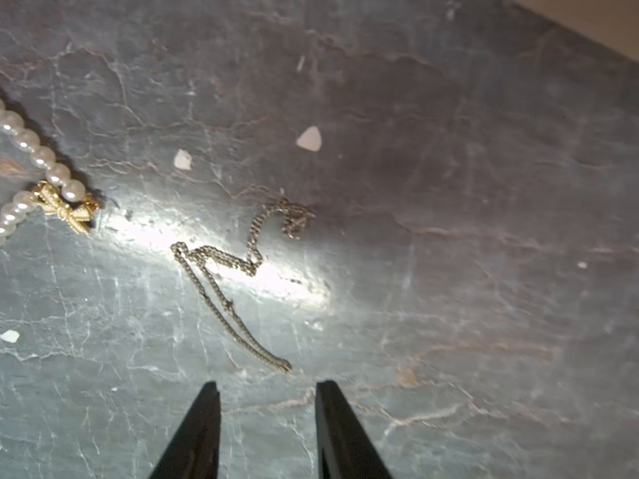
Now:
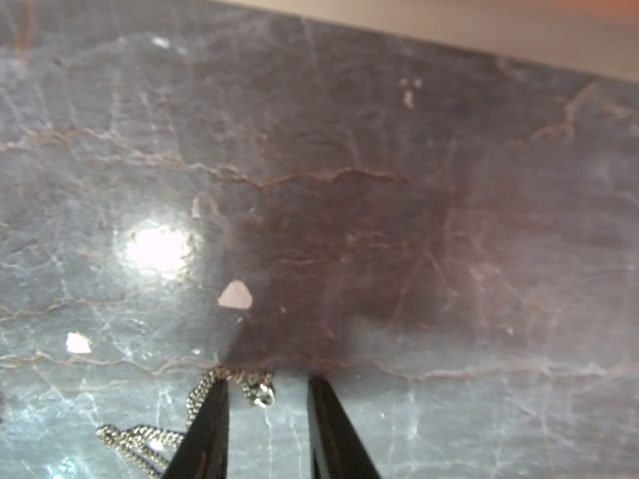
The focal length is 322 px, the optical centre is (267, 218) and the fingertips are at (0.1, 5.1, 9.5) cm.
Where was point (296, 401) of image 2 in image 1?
[330, 240]
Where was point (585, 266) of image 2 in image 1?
[536, 157]
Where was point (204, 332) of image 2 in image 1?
[280, 166]
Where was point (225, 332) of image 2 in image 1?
[295, 169]
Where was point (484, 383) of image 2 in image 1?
[462, 244]
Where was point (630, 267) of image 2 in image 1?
[562, 163]
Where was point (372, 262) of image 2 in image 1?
[407, 129]
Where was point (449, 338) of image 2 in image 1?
[445, 201]
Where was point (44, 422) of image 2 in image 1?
[129, 232]
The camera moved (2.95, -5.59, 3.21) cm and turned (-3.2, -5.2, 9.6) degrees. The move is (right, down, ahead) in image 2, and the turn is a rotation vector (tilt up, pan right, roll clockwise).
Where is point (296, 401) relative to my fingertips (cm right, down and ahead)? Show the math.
Match in image 1: (330, 240)
Lens distortion: small
Without the rotation = (330, 240) rotated by (3.2, 5.2, -9.6) degrees = (362, 209)
Parallax in y = 209 - 401 = -192 px
Pixels from centre = 209 - 218 = -9 px
Depth = (focal length * move down - pixels from centre * move ahead) / parallax = (322 * (-5.59) - (-9) * 3.21) / (-192) = (-1799.98 - (-28.89)) / (-192) = -1771.09 / (-192) = 9.2 cm
Right of the camera: about 0.8 cm
Down from the camera: about 4.9 cm
Offset = (right, down, depth) - fingertips = (0.8, 4.9, 9.2) - (0.1, 5.1, 9.5) = (0.7, -0.2, -0.3) cm
Between the fingers? yes
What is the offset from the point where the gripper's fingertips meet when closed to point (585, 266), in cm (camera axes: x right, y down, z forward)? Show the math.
Match in image 1: (536, 157)
Lens distortion: small
Without the rotation = (536, 157) rotated by (3.2, 5.2, -9.6) degrees = (578, 81)
Parallax in y = 81 - 266 = -185 px
Pixels from centre = 81 - 218 = -137 px
Depth = (focal length * move down - pixels from centre * move ahead) / parallax = (322 * (-5.59) - (-137) * 3.21) / (-185) = (-1799.98 - (-439.77)) / (-185) = -1360.21 / (-185) = 7.4 cm
Right of the camera = (x - centre x) * depth / focal length = (585 - 267) * 7.4 / 322 = 7.3 cm
Down from the camera = (y - centre y) * depth / focal length = (266 - 218) * 7.4 / 322 = 1.1 cm
Offset = (right, down, depth) - fingertips = (7.3, 1.1, 7.4) - (0.1, 5.1, 9.5) = (7.2, -4.0, -2.1) cm
Between the fingers? no
